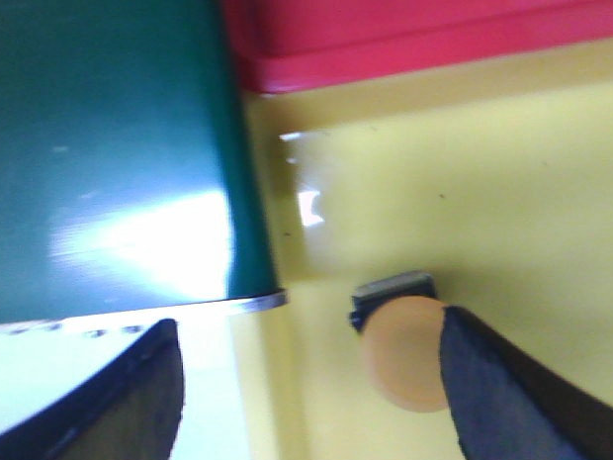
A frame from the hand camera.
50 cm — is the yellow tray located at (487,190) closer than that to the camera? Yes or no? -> yes
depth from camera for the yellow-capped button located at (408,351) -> roughly 16.0 cm
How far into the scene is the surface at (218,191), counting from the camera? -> roughly 17.0 cm
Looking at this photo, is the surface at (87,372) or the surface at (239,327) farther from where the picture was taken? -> the surface at (87,372)
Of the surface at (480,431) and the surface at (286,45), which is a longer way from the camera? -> the surface at (286,45)
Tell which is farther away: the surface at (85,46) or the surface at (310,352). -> the surface at (310,352)
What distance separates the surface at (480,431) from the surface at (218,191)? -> roughly 11.1 cm
